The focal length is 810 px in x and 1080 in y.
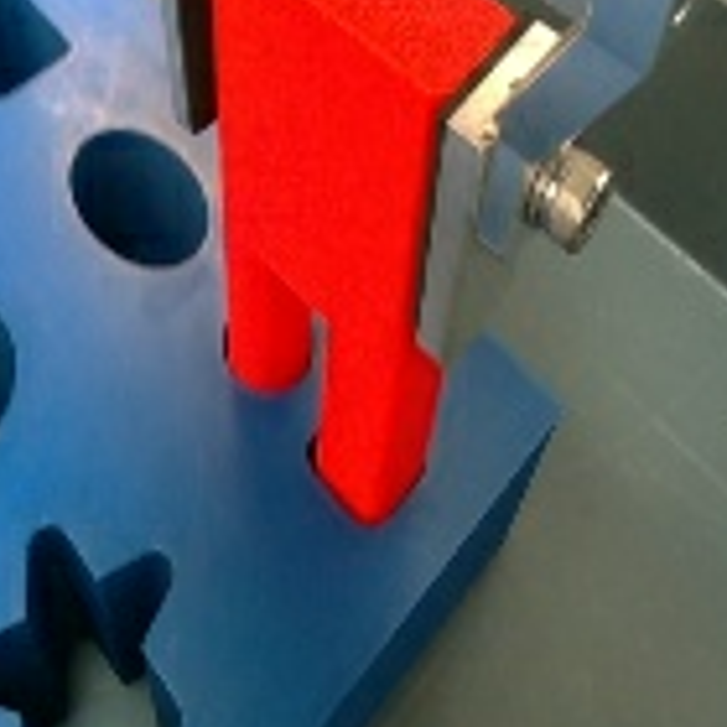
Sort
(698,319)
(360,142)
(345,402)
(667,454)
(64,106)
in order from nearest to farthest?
(360,142) → (345,402) → (64,106) → (667,454) → (698,319)

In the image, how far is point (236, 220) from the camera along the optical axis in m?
0.15

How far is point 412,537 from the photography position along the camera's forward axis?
184 millimetres

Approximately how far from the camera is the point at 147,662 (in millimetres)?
164

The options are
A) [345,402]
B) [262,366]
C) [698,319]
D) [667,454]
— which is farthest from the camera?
[698,319]

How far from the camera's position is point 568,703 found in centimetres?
22.4

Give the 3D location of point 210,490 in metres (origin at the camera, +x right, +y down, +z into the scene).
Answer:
(-0.035, 0.022, 0.181)

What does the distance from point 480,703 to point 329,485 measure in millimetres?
71

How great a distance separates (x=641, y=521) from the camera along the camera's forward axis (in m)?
0.25

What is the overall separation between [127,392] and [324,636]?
0.06 metres

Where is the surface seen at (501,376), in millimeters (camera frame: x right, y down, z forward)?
(34, 2, 207)

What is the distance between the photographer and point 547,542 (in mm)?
245

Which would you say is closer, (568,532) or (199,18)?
(199,18)

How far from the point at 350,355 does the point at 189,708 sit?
0.06 metres

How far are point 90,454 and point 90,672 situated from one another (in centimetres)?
5.4

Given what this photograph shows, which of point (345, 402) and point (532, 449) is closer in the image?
point (345, 402)

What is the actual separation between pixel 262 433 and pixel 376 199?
76 millimetres

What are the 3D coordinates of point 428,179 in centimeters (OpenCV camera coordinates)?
(0.9, -2.0, 11.8)

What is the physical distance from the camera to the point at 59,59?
0.25m

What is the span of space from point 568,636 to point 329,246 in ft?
0.44

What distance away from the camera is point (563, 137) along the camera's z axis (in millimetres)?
106

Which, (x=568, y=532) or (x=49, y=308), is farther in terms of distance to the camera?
(x=568, y=532)

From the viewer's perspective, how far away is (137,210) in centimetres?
24.7
